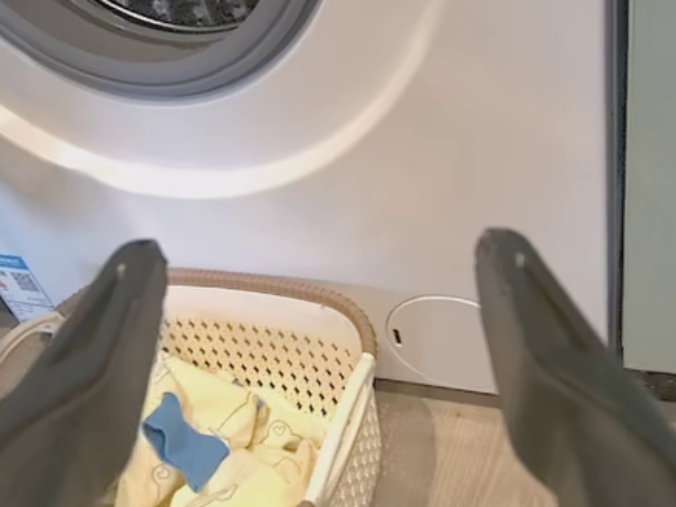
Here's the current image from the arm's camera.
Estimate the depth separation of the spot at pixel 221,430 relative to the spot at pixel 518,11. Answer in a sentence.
The offset in depth of the spot at pixel 221,430 relative to the spot at pixel 518,11 is 20.4 centimeters.
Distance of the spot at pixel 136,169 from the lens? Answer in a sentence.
The z-distance from the camera to the spot at pixel 136,169 is 58.7 centimeters.
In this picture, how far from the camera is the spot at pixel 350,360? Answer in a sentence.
Looking through the camera, the spot at pixel 350,360 is about 58.4 centimeters away.
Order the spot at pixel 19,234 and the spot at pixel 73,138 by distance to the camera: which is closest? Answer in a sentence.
Of the two, the spot at pixel 19,234 and the spot at pixel 73,138, the one nearest the camera is the spot at pixel 73,138.
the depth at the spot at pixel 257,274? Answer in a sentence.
The depth at the spot at pixel 257,274 is 61.9 centimeters.
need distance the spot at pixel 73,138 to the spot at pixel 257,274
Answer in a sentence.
The straight-line distance between the spot at pixel 73,138 and the spot at pixel 257,274 is 18.2 centimeters.
